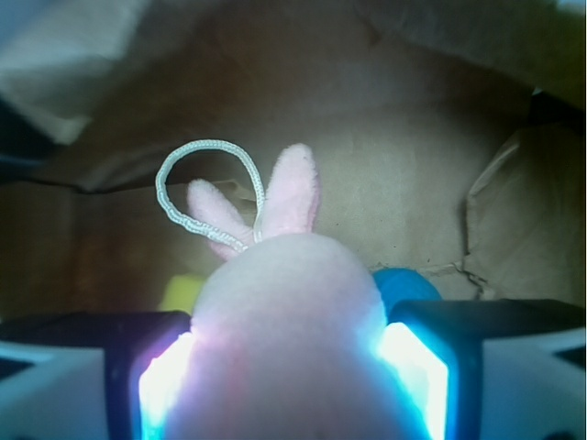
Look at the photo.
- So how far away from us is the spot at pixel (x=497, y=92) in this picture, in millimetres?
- 137 millimetres
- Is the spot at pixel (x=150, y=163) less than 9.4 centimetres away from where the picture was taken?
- no
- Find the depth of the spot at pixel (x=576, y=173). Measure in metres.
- 0.13 metres
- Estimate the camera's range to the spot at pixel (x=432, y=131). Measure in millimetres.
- 150 millimetres
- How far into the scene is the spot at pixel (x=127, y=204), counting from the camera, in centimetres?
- 16 centimetres
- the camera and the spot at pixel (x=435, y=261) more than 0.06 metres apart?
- yes
